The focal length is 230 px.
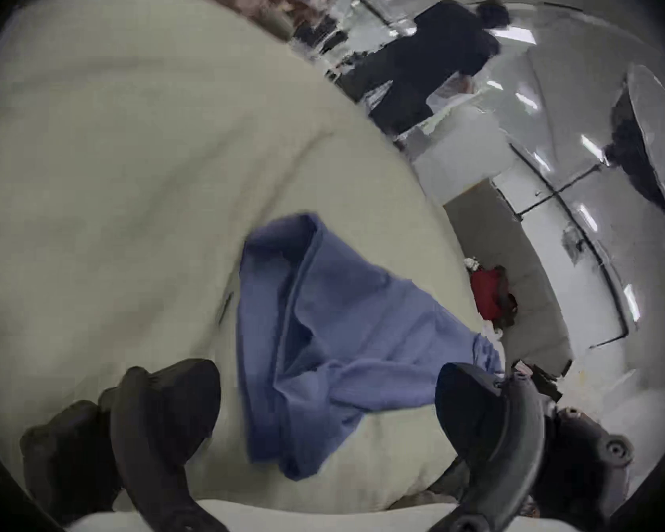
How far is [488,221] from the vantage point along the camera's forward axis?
97.9 centimetres

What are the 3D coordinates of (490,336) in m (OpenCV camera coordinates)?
(0.592, 0.267, 0.695)

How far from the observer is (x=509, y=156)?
2468 millimetres

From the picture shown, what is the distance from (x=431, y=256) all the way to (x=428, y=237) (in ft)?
0.240

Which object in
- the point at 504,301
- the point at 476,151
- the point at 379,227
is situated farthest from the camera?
the point at 476,151

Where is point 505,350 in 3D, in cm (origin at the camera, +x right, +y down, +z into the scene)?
(71.6, 35.6, 72.2)

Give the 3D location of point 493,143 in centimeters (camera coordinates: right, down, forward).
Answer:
(232.3, -174.1, 239.7)

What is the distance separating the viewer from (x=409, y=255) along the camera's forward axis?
1.110ft

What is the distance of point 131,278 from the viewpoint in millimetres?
74

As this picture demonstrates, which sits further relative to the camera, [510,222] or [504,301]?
[510,222]

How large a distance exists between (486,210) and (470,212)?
9.7 centimetres

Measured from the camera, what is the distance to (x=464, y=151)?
262.0cm

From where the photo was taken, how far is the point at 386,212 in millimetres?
339

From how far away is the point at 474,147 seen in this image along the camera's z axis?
99.54 inches

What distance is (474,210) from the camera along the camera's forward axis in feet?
3.494

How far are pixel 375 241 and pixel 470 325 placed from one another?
0.464 m

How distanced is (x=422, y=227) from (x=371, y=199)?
0.232 m

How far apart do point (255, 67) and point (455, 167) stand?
344.5 centimetres

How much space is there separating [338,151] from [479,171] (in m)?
3.564

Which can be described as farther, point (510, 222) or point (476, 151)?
point (476, 151)

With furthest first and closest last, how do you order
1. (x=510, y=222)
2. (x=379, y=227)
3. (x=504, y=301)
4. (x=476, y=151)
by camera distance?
(x=476, y=151) > (x=510, y=222) > (x=504, y=301) > (x=379, y=227)

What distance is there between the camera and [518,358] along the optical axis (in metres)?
0.670
